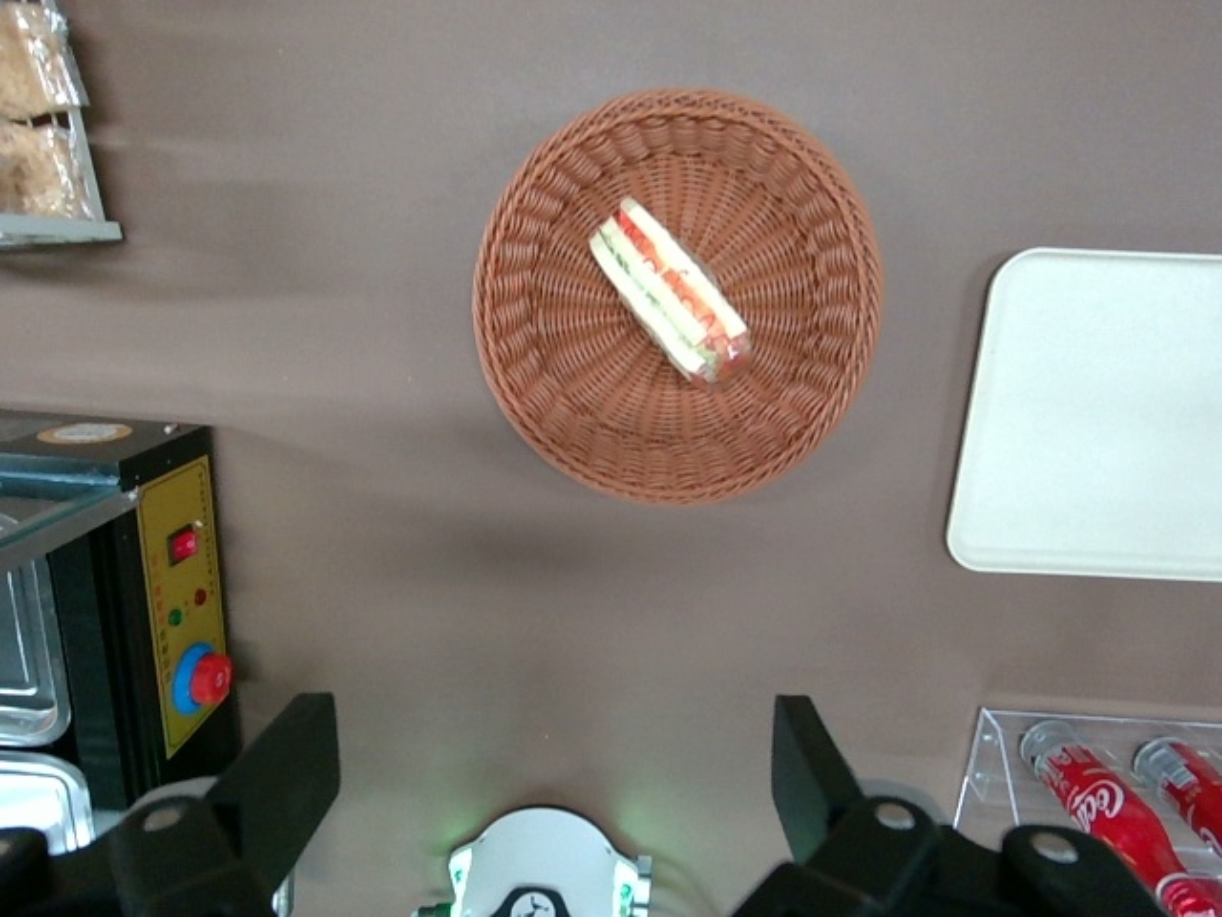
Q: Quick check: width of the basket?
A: The basket: about 29.1 centimeters.
